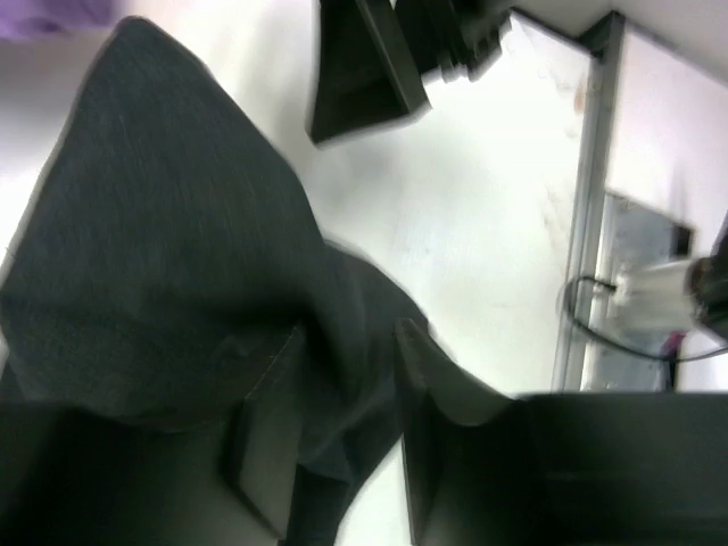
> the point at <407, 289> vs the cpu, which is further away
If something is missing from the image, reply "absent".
absent
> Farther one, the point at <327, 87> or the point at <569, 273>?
the point at <569, 273>
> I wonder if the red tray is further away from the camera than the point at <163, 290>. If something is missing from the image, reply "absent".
absent
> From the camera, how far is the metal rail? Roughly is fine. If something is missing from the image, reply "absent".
0.44 m
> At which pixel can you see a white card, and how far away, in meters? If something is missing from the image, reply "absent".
absent
